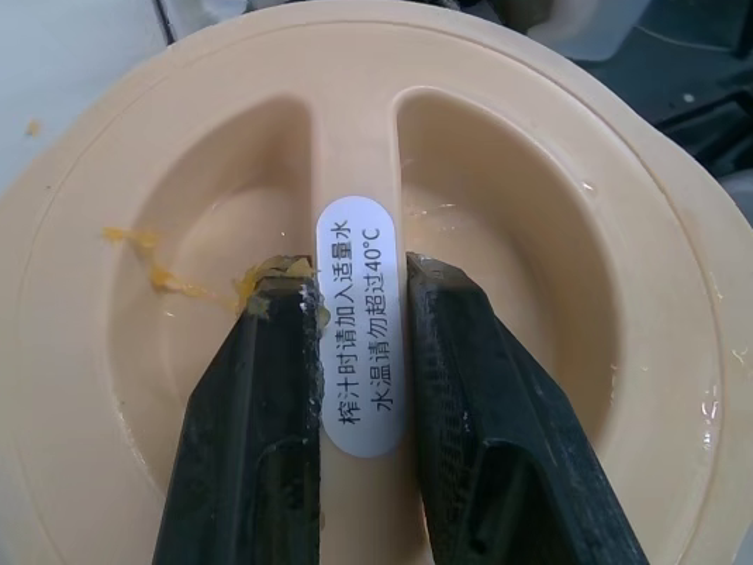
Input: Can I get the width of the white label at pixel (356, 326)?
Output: 0.5 inches wide.
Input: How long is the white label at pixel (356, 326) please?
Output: Maybe 1.7 inches.
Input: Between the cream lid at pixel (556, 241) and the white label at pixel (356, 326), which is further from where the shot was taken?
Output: My answer is the cream lid.
